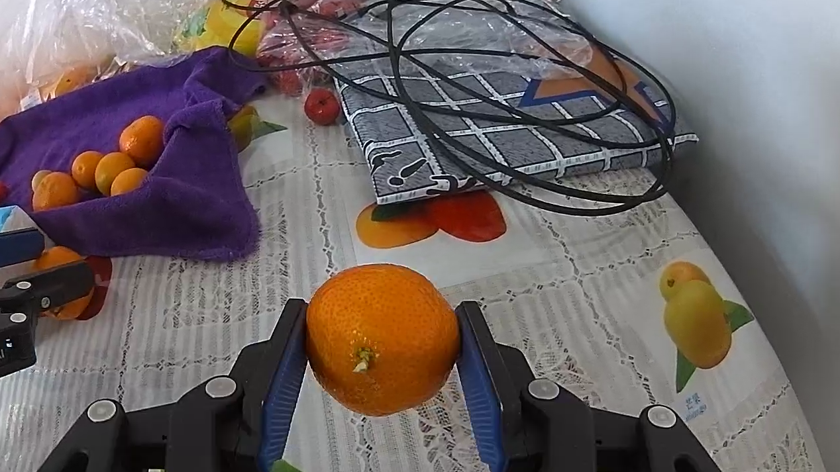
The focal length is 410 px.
If the photo were read like a map with north at the top, which of the bigger orange near (383, 331) or the small red fruit near (320, 104) would be further south?
The bigger orange

With a gradient filter shading the lower part of the frame, which of the bigger orange near (383, 331) or the smaller orange near (114, 161) receives heavier shading?
The bigger orange

To move the purple towel near (192, 209) toward the middle of the image, do I slide it right or left?
Right

If you rotated the image a half turn, which side of the bigger orange near (383, 331) would the smaller orange near (114, 161) be on, right or left?
Right

If the smaller orange near (114, 161) had been mistakenly moved to exactly where the bigger orange near (383, 331) is, which way would it need to go back in the image, right or left?
Left

With focus locked on the small red fruit near (320, 104), does the bigger orange near (383, 331) sit behind the focus or in front of the focus?
In front of the focus

